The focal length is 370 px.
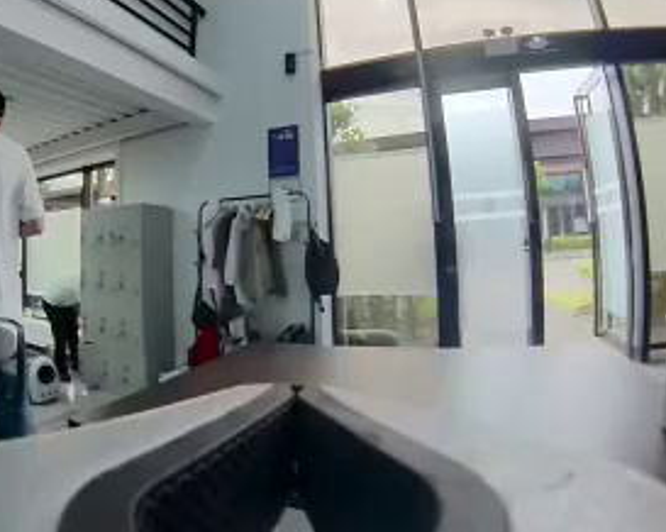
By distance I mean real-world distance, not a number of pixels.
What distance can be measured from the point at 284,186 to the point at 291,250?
52.1cm

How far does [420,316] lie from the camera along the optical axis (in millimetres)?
3018

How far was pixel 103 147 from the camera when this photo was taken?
3.522 meters

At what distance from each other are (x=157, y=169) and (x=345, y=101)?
195.2 centimetres

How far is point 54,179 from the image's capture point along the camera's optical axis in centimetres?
408.0

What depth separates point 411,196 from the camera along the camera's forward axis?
2.953 metres

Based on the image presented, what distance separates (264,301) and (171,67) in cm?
202.4

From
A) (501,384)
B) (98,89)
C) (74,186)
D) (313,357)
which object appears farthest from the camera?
(74,186)

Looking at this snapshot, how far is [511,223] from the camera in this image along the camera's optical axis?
9.010 ft

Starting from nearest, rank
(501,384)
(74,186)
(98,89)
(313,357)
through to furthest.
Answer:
(501,384), (313,357), (98,89), (74,186)

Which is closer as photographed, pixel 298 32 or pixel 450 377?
pixel 450 377

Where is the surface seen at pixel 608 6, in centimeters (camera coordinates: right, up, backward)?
(243.5, 209.1, -228.1)

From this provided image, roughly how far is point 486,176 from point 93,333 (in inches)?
147.20

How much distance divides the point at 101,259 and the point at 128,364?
0.983 metres

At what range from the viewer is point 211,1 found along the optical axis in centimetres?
296.8

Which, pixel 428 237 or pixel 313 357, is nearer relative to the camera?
pixel 313 357

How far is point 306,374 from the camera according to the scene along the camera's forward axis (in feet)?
3.240

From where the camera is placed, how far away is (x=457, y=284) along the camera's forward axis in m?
2.885

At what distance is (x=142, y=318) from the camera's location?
293.5 centimetres

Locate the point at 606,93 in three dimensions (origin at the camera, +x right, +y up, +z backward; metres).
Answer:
(2.261, 1.300, -2.434)

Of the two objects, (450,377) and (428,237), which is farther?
(428,237)

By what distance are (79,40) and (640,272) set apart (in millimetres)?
4203

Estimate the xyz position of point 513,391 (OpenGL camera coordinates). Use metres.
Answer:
(0.405, -0.290, -0.795)
